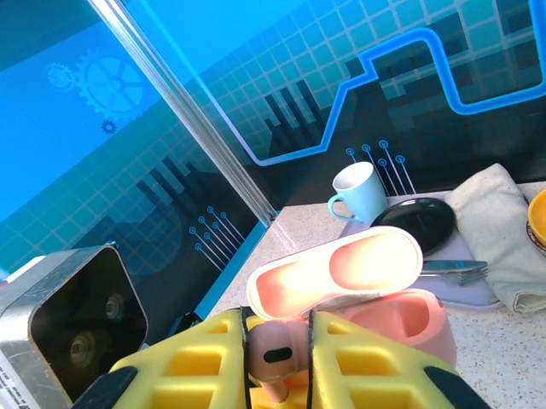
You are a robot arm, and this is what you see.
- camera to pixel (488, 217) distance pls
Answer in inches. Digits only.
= 19.2
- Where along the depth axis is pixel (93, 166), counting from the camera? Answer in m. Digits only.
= 0.678
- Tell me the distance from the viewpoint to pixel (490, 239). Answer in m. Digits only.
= 0.466
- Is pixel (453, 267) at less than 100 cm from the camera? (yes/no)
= Yes
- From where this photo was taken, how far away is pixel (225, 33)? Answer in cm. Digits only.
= 63.9
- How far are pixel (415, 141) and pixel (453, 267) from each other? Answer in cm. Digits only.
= 23.5
